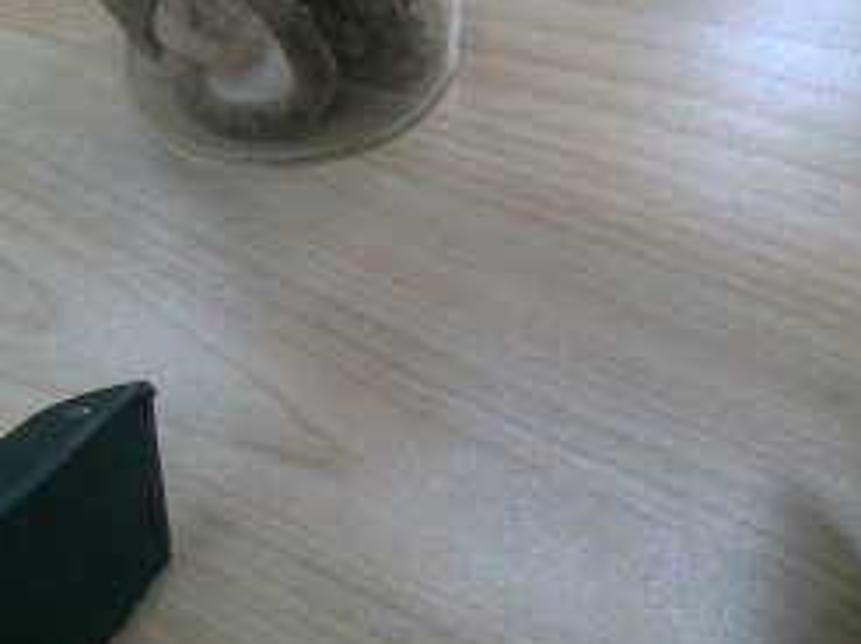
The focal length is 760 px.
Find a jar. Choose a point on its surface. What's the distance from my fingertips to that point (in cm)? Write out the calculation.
Where the fingertips would meet: pixel (520, 400), depth ≈ 11.2 cm
Jar: pixel (285, 36), depth ≈ 11.2 cm
Forward = object depth - fingertip depth = 11.2 - 11.2 = 0.0 cm
Right of the fingertips ≈ -3.5 cm
Down from the fingertips ≈ -5.4 cm
Total distance = √(forward² + right² + down²) = √(0.0² + (-3.5)² + (-5.4)²) = 6.4 cm
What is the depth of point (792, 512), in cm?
10.2
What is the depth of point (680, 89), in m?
0.141
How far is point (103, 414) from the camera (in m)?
0.071
